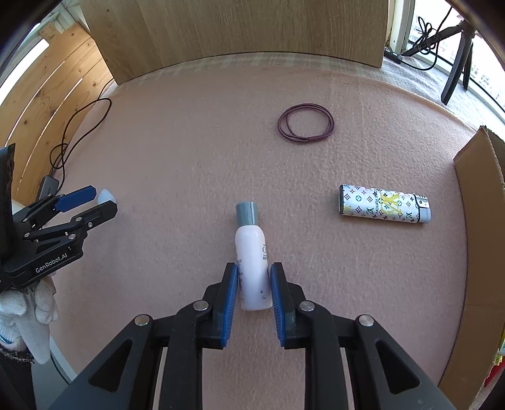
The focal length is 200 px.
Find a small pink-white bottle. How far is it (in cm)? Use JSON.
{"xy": [252, 262], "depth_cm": 11.9}
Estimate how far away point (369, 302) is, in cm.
10.9
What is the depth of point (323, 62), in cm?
18.5
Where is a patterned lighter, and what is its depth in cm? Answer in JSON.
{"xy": [383, 204], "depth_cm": 11.6}
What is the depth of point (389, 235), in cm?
11.8
